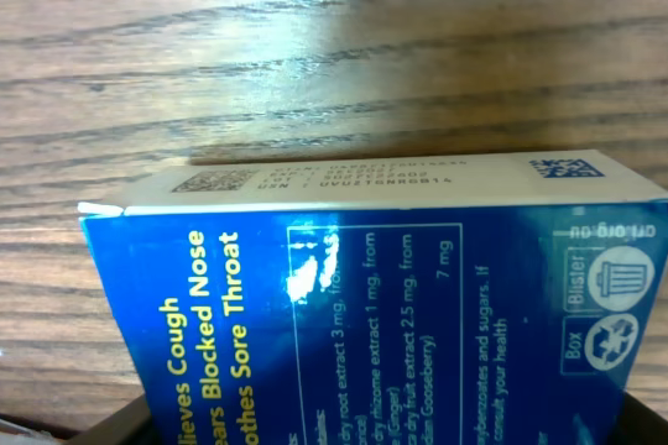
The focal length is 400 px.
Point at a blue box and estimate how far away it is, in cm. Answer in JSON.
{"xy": [391, 302], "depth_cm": 5.5}
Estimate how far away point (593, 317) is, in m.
0.055
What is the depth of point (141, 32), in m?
0.072
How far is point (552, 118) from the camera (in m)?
0.075
